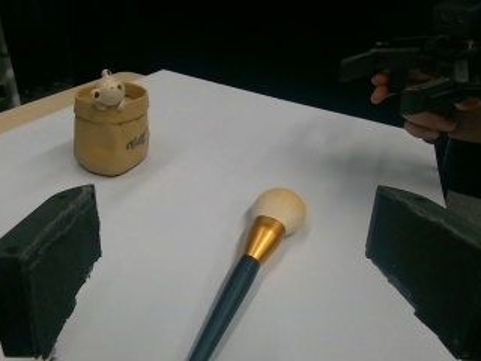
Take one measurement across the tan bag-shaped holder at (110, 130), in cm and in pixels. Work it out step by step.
Physical size ≈ 7.4 cm
Edges: (74, 129), (148, 129)
Size in the image = 148 - 74 = 74 px
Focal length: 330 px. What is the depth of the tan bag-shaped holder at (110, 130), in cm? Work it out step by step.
Distance = focal length · physical size / size in the image = 330 · 7.4 / 74 = 33.0 cm
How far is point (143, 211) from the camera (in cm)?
30.7
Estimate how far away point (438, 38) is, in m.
0.342
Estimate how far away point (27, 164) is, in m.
0.351
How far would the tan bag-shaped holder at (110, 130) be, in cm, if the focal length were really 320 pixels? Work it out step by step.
Distance = focal length · physical size / size in the image = 320 · 7.4 / 74 = 32.0 cm
